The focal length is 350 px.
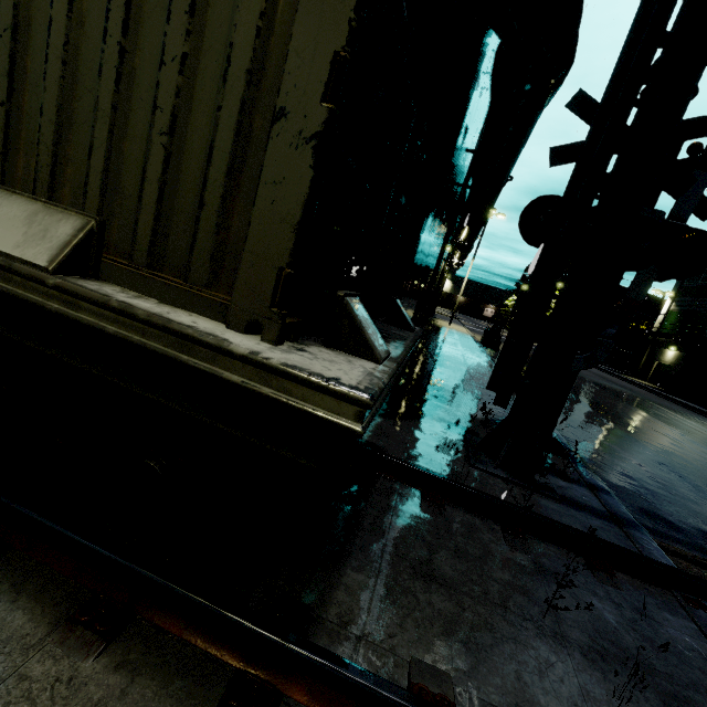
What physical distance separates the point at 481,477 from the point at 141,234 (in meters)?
4.12

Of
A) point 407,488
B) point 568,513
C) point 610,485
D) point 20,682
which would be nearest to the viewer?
point 20,682

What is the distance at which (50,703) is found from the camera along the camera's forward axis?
1.32 metres

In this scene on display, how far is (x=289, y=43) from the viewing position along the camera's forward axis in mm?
1160

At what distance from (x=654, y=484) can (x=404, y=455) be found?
19.2 ft

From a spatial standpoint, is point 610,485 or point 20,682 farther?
point 610,485

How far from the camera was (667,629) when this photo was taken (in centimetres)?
267

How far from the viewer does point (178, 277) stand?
1.48 metres

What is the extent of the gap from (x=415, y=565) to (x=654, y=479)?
712cm

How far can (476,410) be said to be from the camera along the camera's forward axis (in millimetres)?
6992

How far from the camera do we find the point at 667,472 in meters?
7.78

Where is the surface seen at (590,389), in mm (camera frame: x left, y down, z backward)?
(-12474, 1890, -18609)

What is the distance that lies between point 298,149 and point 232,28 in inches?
20.5

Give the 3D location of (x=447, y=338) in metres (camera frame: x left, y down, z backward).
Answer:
(-5.18, -0.82, -19.38)

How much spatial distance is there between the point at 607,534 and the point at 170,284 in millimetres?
4727

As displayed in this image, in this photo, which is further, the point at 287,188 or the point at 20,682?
the point at 20,682

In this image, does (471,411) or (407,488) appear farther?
(471,411)

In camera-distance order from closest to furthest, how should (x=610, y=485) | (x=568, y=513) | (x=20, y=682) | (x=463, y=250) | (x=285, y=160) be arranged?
(x=285, y=160), (x=20, y=682), (x=568, y=513), (x=610, y=485), (x=463, y=250)

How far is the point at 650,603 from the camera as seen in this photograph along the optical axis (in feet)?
9.48

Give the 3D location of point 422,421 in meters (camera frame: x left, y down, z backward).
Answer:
(-1.07, 1.05, -5.45)

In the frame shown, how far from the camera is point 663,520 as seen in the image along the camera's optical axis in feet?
17.1

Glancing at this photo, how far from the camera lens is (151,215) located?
4.70 feet

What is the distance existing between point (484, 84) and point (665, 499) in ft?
35.0
